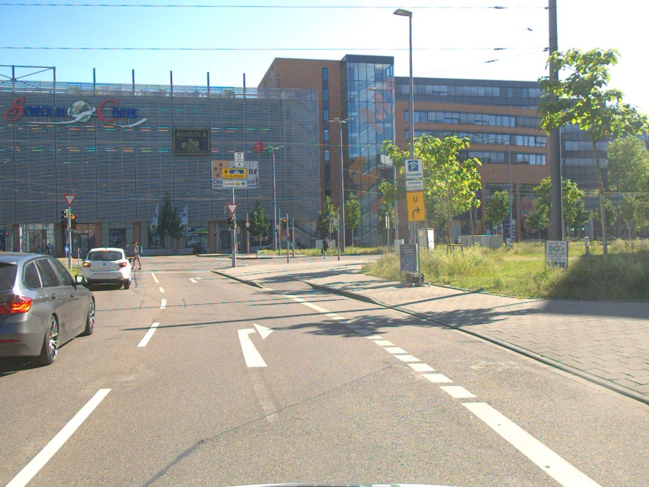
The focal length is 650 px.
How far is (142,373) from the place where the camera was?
772 cm

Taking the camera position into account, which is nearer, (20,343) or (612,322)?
(20,343)

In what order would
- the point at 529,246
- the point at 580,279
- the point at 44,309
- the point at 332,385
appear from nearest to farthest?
the point at 332,385
the point at 44,309
the point at 580,279
the point at 529,246

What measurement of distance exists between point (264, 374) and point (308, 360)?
1061 millimetres

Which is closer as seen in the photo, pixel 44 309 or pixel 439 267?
pixel 44 309

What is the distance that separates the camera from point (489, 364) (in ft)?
26.8

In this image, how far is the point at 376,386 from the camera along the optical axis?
22.6ft

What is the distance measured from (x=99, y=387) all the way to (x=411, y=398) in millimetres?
3323

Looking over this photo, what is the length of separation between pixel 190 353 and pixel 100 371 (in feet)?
4.98

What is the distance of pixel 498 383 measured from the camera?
7.10m

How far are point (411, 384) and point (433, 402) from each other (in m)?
0.82

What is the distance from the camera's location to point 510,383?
279 inches

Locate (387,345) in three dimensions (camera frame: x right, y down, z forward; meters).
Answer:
(0.95, 1.46, 9.88)

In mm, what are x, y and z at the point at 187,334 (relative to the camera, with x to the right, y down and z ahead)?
(-2358, 1495, 11251)

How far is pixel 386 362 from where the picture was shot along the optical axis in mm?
8428

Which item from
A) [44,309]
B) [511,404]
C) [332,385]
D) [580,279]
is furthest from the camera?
[580,279]

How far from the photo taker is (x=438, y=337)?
10676 millimetres

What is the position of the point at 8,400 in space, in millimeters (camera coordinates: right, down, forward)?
(-3198, 1517, 6583)

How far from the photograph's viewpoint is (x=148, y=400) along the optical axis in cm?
638

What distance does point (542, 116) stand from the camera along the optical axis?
1677 cm

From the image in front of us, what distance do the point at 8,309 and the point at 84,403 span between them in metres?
1.65

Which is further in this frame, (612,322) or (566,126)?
(566,126)

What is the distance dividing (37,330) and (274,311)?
25.5 feet
